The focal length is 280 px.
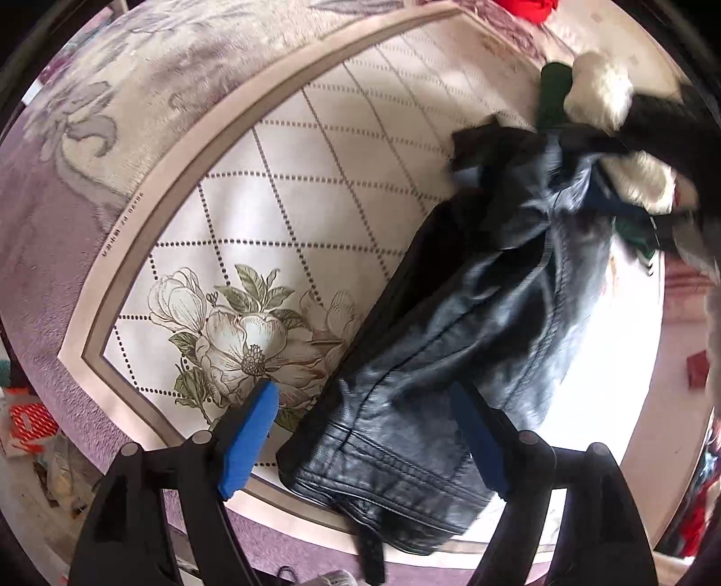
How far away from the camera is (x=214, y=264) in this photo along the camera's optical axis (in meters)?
0.176

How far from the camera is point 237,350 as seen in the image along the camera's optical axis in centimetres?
17.6

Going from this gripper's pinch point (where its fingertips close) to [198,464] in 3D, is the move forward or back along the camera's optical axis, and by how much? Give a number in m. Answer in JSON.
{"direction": "back", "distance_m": 0.072}

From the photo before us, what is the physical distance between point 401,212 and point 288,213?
8.8cm

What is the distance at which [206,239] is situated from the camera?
175 mm

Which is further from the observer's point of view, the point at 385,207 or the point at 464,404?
the point at 385,207

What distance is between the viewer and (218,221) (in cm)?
17.7

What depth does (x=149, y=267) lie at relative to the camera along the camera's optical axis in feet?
0.537

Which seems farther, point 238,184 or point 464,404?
point 238,184

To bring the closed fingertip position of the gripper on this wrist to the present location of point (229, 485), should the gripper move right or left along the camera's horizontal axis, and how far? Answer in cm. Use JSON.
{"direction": "left", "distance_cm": 3.7}

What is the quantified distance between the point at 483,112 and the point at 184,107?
320 millimetres

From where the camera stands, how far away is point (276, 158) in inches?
7.40

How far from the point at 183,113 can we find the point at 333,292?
22.4cm

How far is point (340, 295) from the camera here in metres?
0.196

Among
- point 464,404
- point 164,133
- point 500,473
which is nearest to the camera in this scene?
point 500,473

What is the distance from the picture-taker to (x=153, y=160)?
0.533 feet

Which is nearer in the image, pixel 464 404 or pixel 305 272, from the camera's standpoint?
pixel 464 404

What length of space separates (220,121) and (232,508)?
333 mm

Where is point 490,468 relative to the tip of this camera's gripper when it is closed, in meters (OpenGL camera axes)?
(0.040, -0.016, 0.062)

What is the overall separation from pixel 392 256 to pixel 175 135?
0.222 metres

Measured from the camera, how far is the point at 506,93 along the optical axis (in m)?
0.260

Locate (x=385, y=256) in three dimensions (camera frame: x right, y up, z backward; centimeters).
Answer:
(1.8, 3.8, -20.7)

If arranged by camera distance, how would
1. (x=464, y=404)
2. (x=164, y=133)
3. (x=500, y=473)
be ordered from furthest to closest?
(x=164, y=133) > (x=464, y=404) > (x=500, y=473)

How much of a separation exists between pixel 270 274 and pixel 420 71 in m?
0.282

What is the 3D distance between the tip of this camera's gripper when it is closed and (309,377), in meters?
0.066

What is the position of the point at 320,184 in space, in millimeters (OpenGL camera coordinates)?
(-31, 94, -197)

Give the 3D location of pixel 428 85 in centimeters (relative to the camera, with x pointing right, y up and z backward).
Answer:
(7.5, 24.4, -22.7)
